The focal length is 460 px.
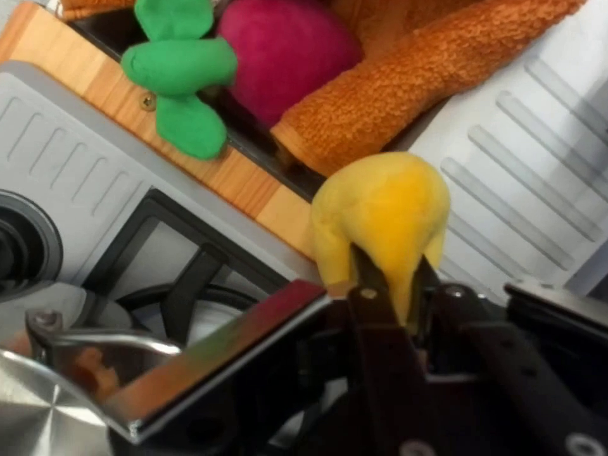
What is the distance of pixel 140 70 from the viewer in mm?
184

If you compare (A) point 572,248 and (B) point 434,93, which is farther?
(A) point 572,248

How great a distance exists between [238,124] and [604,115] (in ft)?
0.527

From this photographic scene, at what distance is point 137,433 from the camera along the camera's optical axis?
79 mm

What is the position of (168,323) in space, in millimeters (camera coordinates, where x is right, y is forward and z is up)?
(-56, 195, -40)

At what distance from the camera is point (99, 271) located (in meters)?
0.204

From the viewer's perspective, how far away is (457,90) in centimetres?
18.9

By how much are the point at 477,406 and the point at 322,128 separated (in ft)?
0.427

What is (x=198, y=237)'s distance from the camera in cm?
19.8

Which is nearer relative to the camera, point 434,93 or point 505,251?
point 434,93

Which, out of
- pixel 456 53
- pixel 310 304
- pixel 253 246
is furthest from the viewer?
pixel 253 246

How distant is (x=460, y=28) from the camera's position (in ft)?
0.561

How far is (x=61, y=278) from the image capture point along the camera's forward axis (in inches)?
8.07

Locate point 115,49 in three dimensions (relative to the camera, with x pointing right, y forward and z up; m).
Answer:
(-0.080, 0.201, 0.076)

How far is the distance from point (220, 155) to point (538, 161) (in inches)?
5.53

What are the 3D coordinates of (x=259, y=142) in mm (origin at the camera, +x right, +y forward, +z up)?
(-20, 215, 40)

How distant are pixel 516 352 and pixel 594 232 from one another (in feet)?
0.483

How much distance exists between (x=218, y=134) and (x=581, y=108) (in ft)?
0.510

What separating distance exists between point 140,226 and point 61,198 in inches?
1.32

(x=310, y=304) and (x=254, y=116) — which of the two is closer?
(x=310, y=304)

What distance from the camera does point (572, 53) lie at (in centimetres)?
19.0

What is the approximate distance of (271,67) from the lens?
0.657ft

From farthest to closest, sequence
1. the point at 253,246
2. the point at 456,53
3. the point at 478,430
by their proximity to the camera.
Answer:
the point at 253,246, the point at 456,53, the point at 478,430
